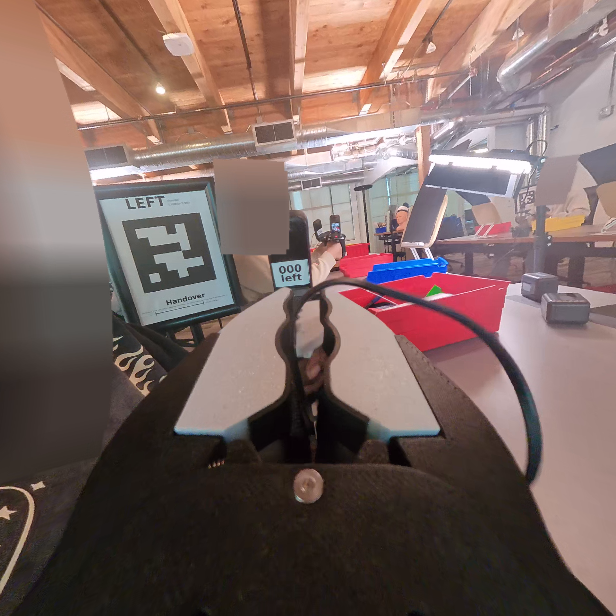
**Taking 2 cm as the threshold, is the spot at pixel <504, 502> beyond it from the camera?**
Yes.

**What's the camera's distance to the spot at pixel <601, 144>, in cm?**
Approximately 370.0 cm.

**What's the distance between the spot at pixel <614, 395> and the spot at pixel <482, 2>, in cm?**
Approximately 501.1 cm.

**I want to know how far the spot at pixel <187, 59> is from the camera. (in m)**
Approximately 2.841 m.

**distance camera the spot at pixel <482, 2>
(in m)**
Approximately 3.112 m.

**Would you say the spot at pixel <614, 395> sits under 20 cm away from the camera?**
No.

